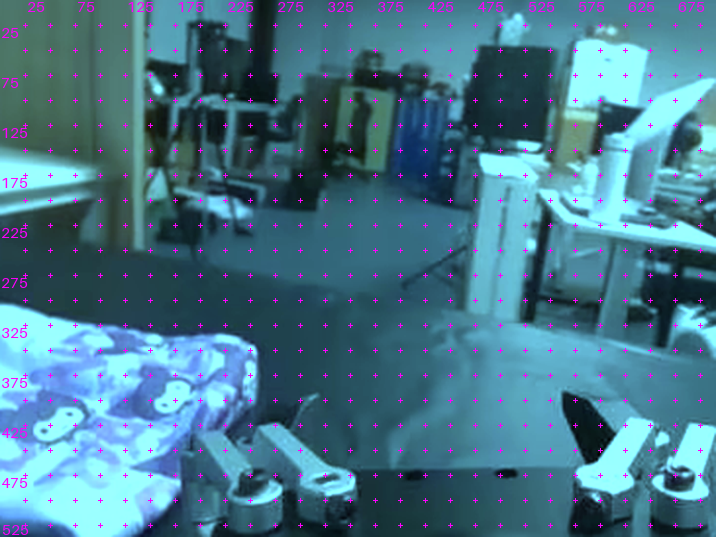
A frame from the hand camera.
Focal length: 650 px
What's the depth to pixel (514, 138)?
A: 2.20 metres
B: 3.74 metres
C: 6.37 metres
A
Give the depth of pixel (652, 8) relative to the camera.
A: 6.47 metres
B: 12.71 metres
A
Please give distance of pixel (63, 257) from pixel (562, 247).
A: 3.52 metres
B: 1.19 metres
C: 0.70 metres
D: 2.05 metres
A
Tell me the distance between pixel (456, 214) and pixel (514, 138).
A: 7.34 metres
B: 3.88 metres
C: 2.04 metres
B
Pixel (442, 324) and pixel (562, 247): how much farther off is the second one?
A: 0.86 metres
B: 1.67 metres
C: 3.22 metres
C
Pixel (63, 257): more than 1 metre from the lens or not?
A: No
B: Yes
A
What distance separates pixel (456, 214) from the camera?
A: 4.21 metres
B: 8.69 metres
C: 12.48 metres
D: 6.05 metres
D
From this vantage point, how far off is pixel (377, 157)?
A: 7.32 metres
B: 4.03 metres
A
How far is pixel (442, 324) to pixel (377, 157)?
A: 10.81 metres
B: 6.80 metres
B
